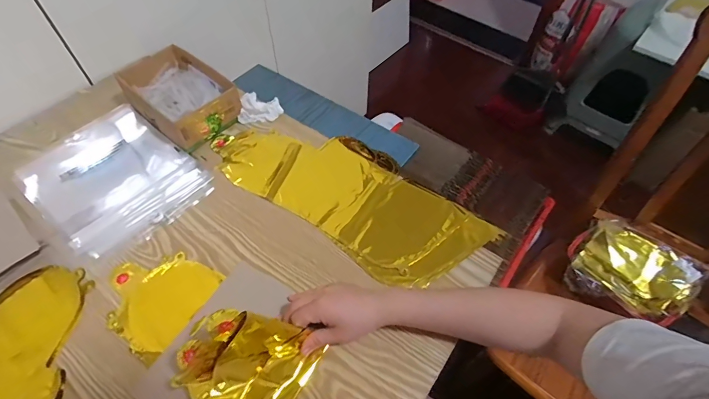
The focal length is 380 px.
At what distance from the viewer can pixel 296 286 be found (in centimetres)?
51.1

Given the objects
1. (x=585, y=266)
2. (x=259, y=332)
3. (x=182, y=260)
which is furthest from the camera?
(x=585, y=266)

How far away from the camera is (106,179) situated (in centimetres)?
61.6

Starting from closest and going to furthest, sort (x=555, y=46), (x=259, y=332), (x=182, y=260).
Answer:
(x=259, y=332)
(x=182, y=260)
(x=555, y=46)

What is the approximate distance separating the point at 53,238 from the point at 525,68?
1.947 m

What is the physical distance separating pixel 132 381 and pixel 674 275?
3.472 ft

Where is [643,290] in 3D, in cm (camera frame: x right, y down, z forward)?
(64.2, 20.3, 85.1)

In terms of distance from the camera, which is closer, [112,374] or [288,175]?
[112,374]

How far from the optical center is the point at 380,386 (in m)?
0.441

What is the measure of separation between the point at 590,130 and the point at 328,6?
1.324m

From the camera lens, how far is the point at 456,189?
2.999 ft

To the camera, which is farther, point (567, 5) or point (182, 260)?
point (567, 5)

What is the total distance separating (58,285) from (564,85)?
1937 mm

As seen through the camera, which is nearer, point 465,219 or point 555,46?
point 465,219

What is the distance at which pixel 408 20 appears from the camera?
2.191m

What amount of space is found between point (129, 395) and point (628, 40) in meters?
1.987

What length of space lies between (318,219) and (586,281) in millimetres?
628

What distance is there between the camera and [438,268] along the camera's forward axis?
20.91 inches

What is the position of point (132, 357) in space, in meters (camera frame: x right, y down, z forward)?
(-0.264, 0.188, 0.454)

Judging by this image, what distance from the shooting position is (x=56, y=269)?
515 millimetres

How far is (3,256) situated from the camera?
0.524m

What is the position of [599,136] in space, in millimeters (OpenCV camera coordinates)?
(1153, -295, 1803)

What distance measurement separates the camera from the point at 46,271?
0.515 metres
